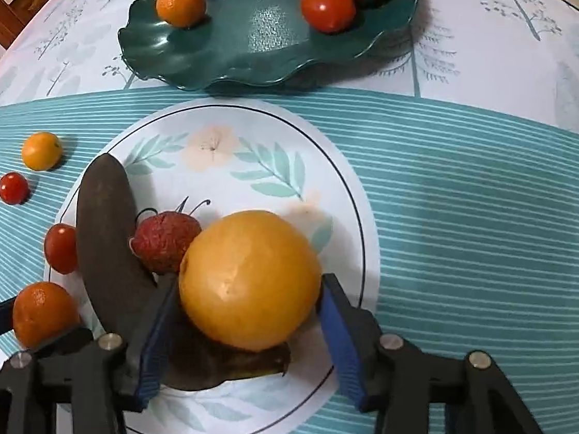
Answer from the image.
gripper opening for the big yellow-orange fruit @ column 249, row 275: 0.047 m
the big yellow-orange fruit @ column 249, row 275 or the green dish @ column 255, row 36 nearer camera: the big yellow-orange fruit
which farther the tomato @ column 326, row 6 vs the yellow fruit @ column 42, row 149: the yellow fruit
